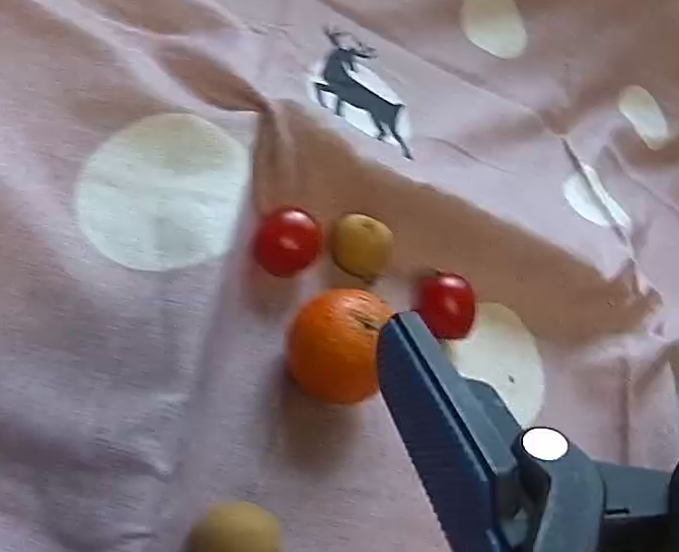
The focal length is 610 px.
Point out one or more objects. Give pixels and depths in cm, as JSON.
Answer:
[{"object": "round smooth orange", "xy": [334, 345], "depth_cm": 20.6}]

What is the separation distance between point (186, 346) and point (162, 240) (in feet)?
0.137

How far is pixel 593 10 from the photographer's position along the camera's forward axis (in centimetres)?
49.1

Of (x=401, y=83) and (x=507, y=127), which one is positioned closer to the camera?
(x=401, y=83)

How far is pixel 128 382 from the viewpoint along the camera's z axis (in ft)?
0.537

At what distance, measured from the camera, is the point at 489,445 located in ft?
0.282

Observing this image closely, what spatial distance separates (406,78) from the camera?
1.223 feet

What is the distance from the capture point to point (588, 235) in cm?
35.0

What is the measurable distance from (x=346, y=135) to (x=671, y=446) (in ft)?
0.794

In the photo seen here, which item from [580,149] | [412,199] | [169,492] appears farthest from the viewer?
[580,149]

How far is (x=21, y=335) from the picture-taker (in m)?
0.166

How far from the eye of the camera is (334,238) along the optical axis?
0.847ft

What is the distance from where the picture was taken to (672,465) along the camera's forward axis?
0.919 feet

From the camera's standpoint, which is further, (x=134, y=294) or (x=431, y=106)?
(x=431, y=106)

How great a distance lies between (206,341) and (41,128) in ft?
0.355

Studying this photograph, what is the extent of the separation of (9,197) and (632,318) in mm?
328

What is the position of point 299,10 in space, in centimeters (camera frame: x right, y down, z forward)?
(-2.1, -16.4, 35.2)

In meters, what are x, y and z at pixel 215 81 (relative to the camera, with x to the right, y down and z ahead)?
(-0.051, -0.082, 0.244)
